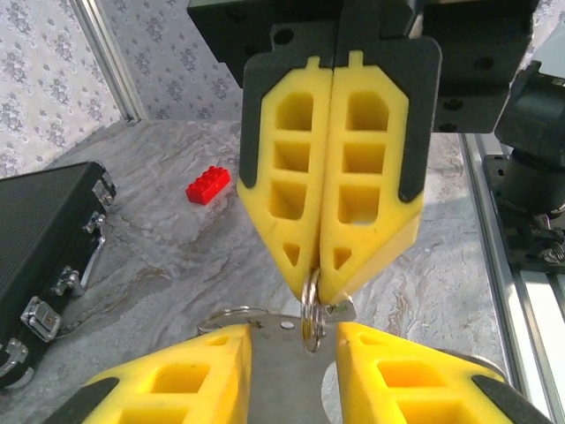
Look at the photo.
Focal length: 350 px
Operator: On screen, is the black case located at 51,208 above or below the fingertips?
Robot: The black case located at 51,208 appears above the fingertips in the photo.
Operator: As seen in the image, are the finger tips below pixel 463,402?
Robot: No.
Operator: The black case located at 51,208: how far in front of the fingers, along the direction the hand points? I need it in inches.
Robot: About 11.5 inches along the axis.
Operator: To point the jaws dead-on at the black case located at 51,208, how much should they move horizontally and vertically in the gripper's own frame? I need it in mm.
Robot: You'd move 280 millimetres left and 96 millimetres down.
